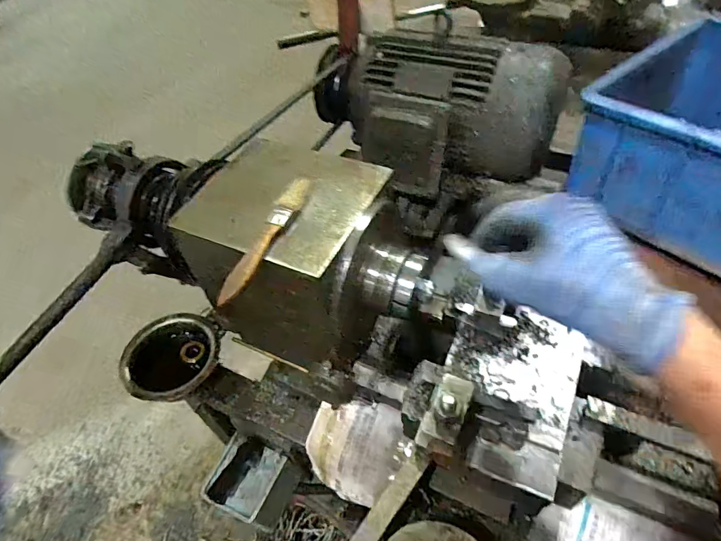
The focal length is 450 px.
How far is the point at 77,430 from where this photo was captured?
1.404 meters

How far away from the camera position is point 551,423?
37.8 cm

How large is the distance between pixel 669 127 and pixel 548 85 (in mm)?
196

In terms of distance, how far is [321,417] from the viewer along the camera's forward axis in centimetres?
58.2

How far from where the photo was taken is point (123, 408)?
142.4 centimetres

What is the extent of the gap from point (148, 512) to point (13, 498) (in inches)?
15.47

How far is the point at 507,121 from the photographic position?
0.614 m

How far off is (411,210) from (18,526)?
137.4 centimetres

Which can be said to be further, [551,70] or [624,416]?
[551,70]

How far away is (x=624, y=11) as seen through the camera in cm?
95.3

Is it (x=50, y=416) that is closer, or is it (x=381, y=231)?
(x=381, y=231)

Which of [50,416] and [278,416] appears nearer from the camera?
[278,416]

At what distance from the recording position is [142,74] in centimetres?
95.9

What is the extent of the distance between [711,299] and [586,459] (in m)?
0.253

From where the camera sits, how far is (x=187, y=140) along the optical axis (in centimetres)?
107.4

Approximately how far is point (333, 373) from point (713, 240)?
42.3 centimetres

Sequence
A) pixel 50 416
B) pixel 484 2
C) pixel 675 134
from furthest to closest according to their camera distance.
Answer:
pixel 50 416 → pixel 484 2 → pixel 675 134

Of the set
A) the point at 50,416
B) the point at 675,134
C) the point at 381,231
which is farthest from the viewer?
the point at 50,416

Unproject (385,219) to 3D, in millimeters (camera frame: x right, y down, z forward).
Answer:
(39, -79, 696)

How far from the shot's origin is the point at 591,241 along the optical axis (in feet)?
0.841

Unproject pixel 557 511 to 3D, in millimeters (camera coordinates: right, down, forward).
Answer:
(207, 254, 474)

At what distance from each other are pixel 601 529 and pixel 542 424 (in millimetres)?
185

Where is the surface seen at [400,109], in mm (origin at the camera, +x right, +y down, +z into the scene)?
(55, -219, 613)
